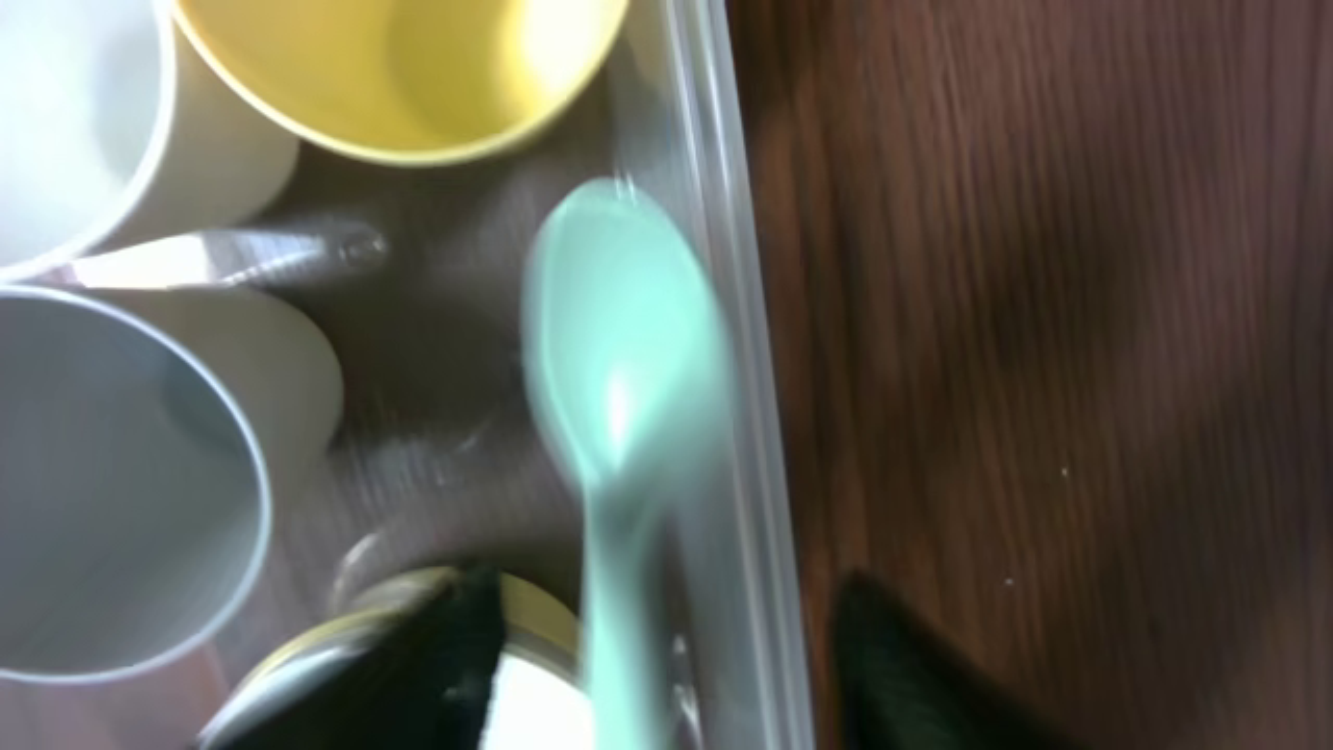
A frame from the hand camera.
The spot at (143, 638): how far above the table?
7.7 cm.
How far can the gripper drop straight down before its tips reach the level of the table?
12.8 cm.
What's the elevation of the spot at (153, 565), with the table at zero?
6.5 cm.
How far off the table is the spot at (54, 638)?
7.7 cm.
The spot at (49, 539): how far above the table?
6.9 cm.
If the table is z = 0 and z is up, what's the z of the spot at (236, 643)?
0.0 cm.
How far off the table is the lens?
21.4 cm.
